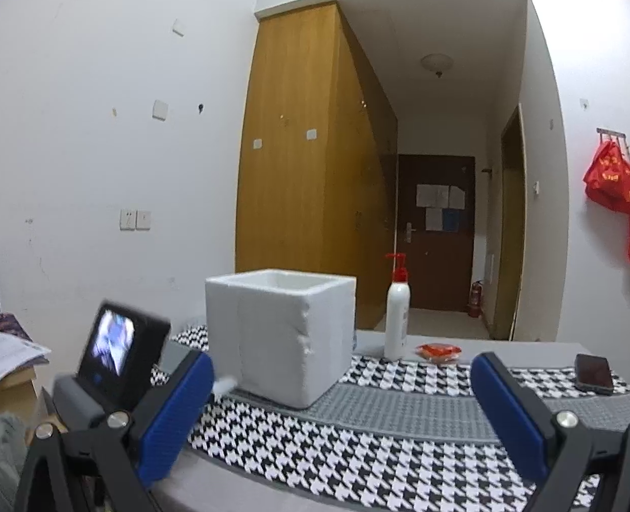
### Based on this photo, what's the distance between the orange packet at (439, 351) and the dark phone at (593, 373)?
0.31 m

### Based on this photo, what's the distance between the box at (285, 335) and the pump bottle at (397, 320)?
0.24 m

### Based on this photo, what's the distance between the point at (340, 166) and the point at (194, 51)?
1.14 m

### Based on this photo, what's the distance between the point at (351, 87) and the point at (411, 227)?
2.35 m

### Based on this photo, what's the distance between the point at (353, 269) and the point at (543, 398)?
1.95 m

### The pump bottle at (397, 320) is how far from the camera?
0.53 m

